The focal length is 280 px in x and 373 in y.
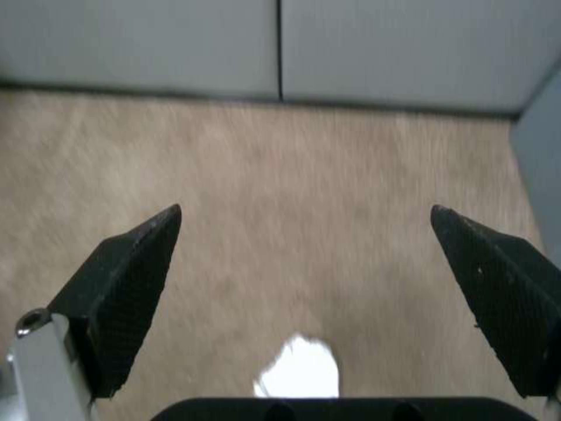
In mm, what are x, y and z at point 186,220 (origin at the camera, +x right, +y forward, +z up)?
(-145, 432, -12)

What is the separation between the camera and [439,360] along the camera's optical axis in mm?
358

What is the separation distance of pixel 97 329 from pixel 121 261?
18 mm

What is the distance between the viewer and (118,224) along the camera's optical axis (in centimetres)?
44.7

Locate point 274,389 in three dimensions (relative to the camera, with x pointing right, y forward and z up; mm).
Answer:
(-8, 344, -164)

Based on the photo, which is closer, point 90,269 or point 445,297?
point 90,269

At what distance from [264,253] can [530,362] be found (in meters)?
0.351

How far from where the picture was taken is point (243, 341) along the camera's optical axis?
0.367m

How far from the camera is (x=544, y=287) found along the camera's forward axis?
0.231 ft

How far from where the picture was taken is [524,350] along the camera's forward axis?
0.241 ft

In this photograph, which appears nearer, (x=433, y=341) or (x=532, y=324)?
(x=532, y=324)

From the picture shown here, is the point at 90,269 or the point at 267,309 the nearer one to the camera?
the point at 90,269

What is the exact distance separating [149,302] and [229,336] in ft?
0.960

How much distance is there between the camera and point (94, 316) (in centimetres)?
6.8

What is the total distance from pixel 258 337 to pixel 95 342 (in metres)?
0.317

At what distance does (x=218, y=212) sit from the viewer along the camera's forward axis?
17.17 inches

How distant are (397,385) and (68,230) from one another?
0.508m

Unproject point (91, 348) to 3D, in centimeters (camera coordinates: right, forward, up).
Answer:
(-4.6, 6.8, -2.5)

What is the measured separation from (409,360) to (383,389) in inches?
1.80

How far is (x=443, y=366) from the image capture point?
0.355 m

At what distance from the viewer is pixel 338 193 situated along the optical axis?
0.452 m
